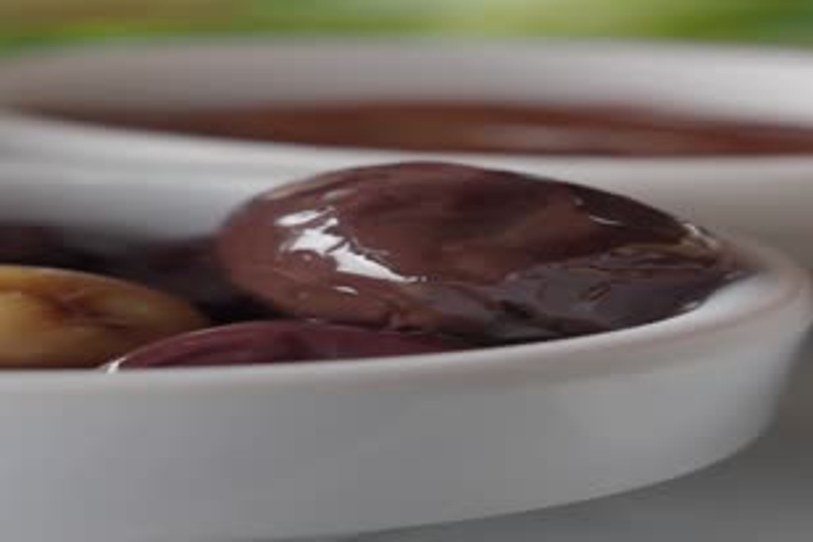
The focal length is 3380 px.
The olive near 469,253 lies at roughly 16cm from the camera.
